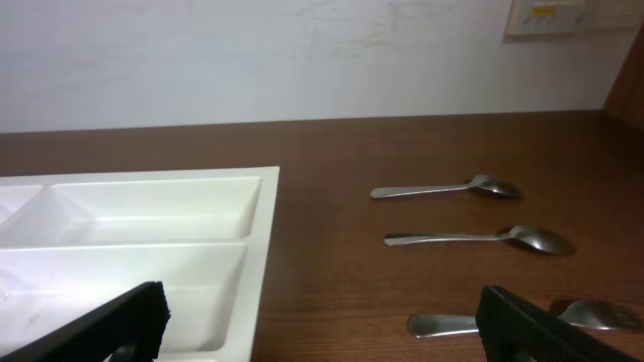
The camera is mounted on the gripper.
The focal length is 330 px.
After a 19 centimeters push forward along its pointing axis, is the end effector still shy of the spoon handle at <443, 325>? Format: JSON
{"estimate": false}
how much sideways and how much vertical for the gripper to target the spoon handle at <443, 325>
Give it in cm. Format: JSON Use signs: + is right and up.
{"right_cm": 10.0, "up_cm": -14.5}
